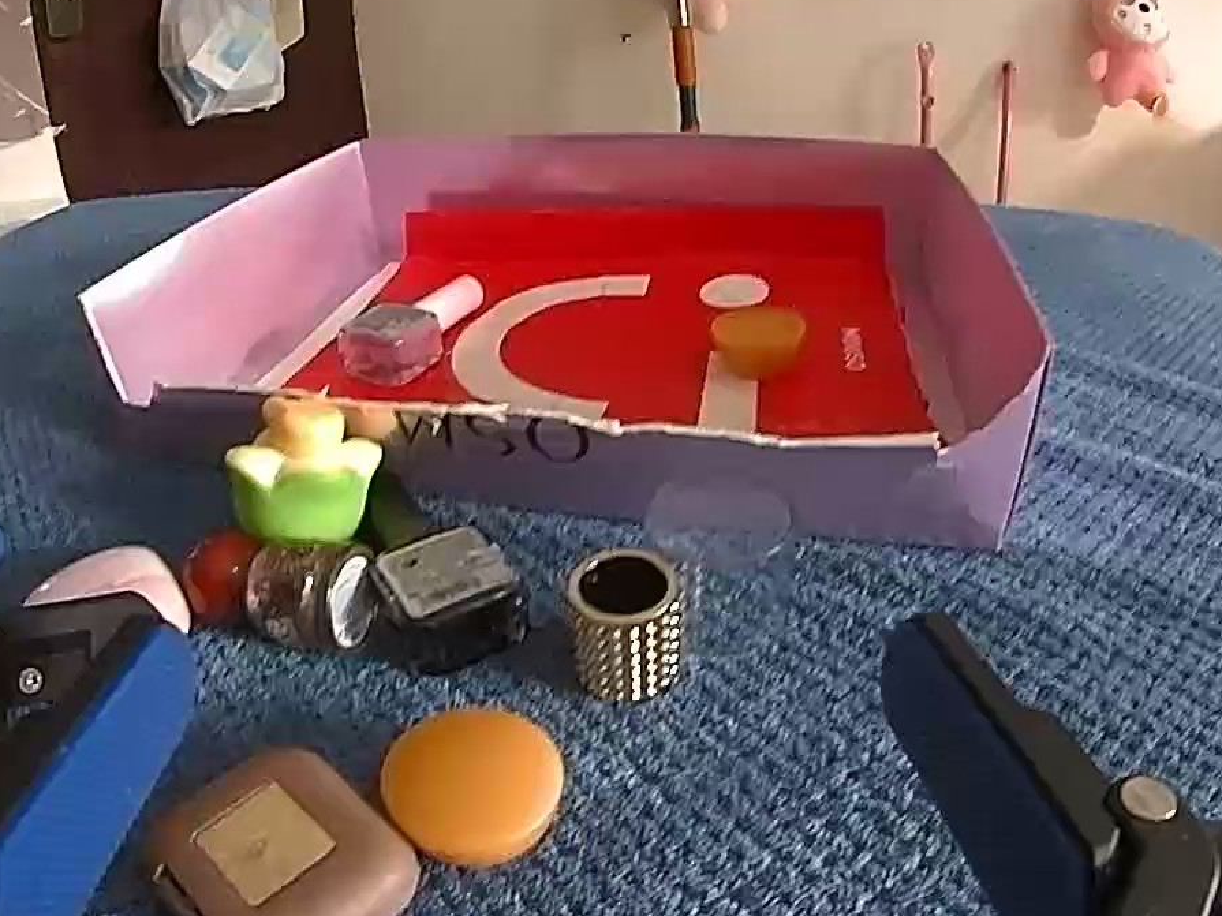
How wide must the gripper open to fit around the studded cup (centimeters)? Return JSON.
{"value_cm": 2.6}
Please tell me the depth of the brown-beige square case as seen from the camera. Use centimeters. Return JSON.
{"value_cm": 13.9}
Identify whichever of the table cloth and the glossy orange disc lies farther from the camera. Return JSON.
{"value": "table cloth"}
What's the range from the camera to the shallow box (centimeters)? Return JSON.
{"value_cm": 24.5}
